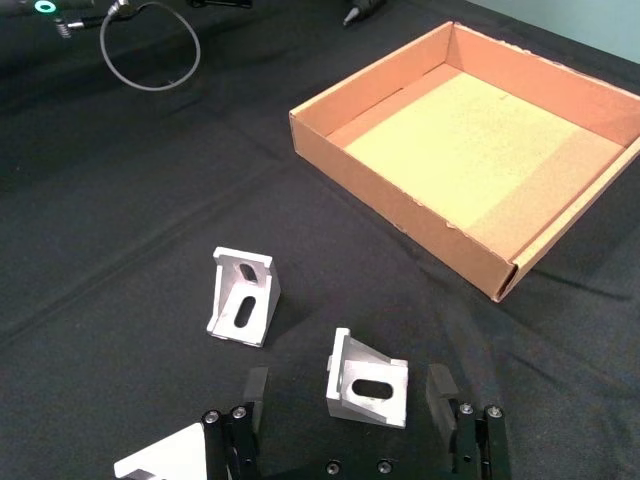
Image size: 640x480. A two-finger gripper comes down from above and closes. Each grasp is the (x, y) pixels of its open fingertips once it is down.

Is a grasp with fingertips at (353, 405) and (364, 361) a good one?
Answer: No

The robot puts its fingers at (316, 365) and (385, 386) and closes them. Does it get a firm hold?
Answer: Yes

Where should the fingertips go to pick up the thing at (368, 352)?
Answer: [[309, 373], [376, 384]]

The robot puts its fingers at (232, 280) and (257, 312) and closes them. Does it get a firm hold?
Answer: No

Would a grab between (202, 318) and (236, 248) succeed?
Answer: No

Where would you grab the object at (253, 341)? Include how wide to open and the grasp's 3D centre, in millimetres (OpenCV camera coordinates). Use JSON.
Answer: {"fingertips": [[202, 295], [287, 314]], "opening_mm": 56, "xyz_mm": [-46, 39, 240]}

